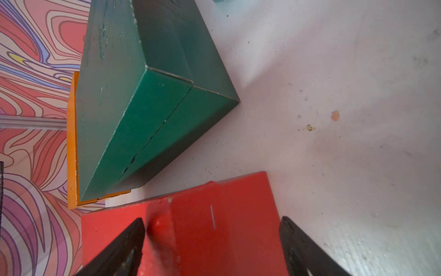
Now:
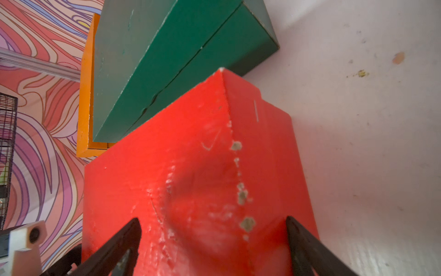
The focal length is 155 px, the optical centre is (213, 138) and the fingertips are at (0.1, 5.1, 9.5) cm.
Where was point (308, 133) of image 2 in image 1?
[275, 181]
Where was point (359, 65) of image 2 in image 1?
[306, 120]
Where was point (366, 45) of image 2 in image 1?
[308, 102]
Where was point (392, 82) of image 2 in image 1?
[334, 137]
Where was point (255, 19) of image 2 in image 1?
[209, 92]
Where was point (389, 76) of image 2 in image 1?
[331, 131]
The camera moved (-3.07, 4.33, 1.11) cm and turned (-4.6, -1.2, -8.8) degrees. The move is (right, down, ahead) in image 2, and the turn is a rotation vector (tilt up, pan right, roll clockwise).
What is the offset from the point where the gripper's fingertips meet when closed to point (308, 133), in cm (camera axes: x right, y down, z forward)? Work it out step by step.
Match in image 1: (275, 181)
Lens distortion: small
Corrected for the turn = (275, 181) rotated by (4.6, 1.2, 8.8) degrees = (271, 177)
Shift in y = 177 − 133 = 44 px
Pixels from centre = 177 − 138 = 39 px
Depth = (focal length × move down − pixels from centre × move ahead) ÷ shift = (155 × 4.33 − 39 × 1.11) ÷ 44 = (671.15 − 43.29) ÷ 44 = 627.86 ÷ 44 = 14.3 cm
Right of the camera = (x − centre x) × depth ÷ focal length = (308 − 213) × 14.3 ÷ 155 = 8.8 cm
Down from the camera = (y − centre y) × depth ÷ focal length = (133 − 138) × 14.3 ÷ 155 = -0.5 cm
Offset = (right, down, depth) − fingertips = (8.8, -0.5, 14.3) − (0.1, 5.1, 9.5) = (8.7, -5.6, 4.8) cm
Is that point where the fingertips would close? no
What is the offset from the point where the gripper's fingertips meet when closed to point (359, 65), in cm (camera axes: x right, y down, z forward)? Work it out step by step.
Match in image 1: (306, 120)
Lens distortion: small
Corrected for the turn = (306, 120) rotated by (4.6, 1.2, 8.8) degrees = (314, 122)
Shift in y = 122 − 65 = 57 px
Pixels from centre = 122 − 138 = -16 px
Depth = (focal length × move down − pixels from centre × move ahead) ÷ shift = (155 × 4.33 − (-16) × 1.11) ÷ 57 = (671.15 − (-17.76)) ÷ 57 = 688.91 ÷ 57 = 12.1 cm
Right of the camera ≈ 11.4 cm
Down from the camera ≈ -5.3 cm
Offset = (right, down, depth) − fingertips = (11.4, -5.3, 12.1) − (0.1, 5.1, 9.5) = (11.3, -10.4, 2.6) cm
Is that point where the fingertips would close? no
